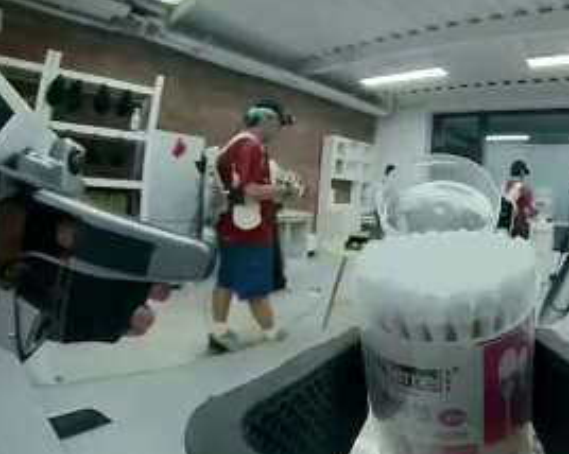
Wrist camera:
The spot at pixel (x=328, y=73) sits 452.2 cm from the camera.
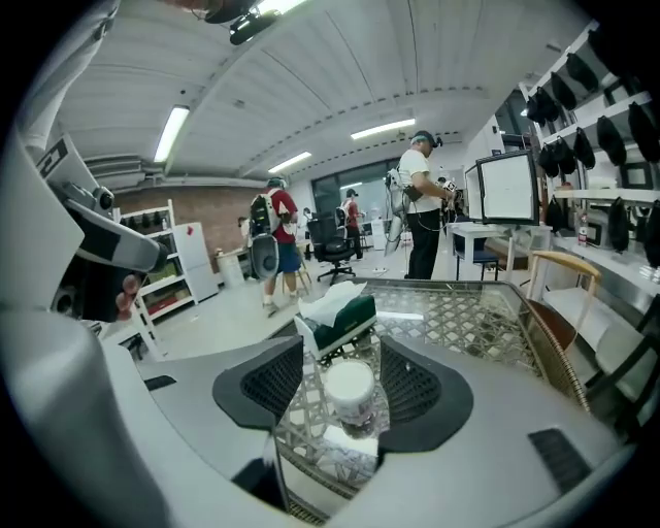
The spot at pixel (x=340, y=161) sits 410.9 cm from the camera.
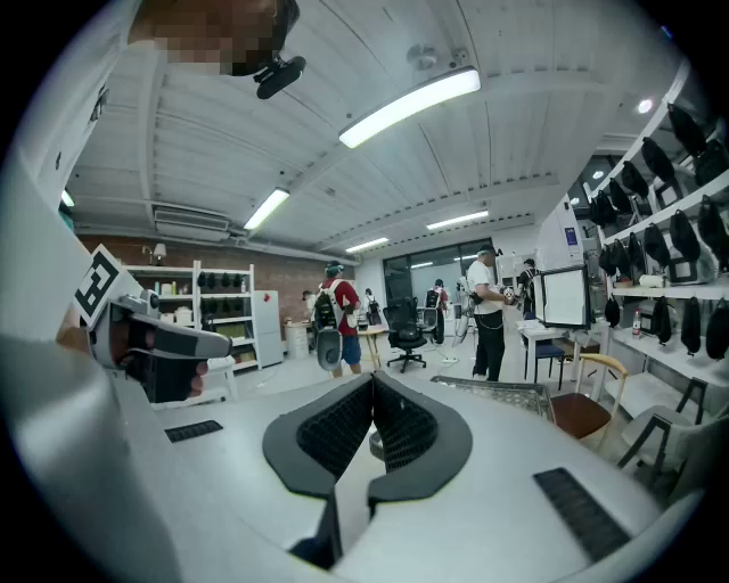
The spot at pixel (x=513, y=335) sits 300.7 cm from the camera.
